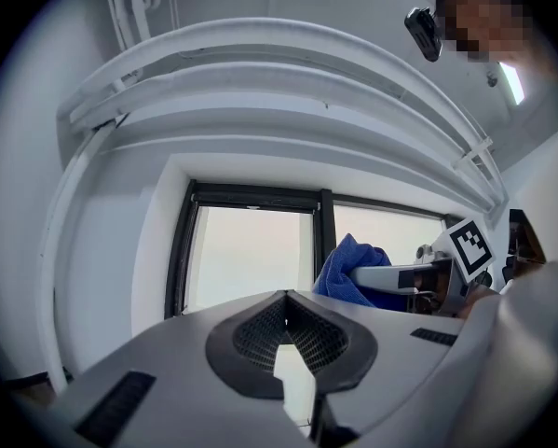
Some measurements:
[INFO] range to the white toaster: white toaster not found
[INFO] cloth (x, y): <337, 273>
[INFO] the surface at <203, 283> range from camera: 31.0 inches
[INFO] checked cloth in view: NO
